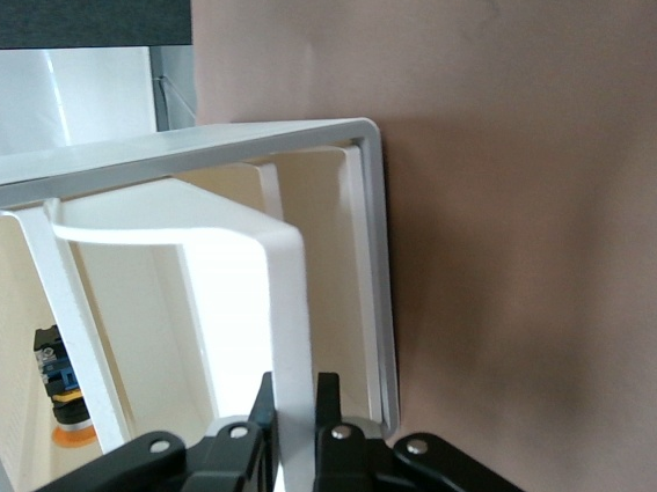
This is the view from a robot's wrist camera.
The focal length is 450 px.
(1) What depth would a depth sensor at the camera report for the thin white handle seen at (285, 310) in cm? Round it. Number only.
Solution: 13
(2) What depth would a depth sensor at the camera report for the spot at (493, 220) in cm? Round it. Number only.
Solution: 26
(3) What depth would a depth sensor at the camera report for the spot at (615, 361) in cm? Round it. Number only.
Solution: 22
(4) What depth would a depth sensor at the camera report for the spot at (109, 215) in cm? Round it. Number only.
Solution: 17
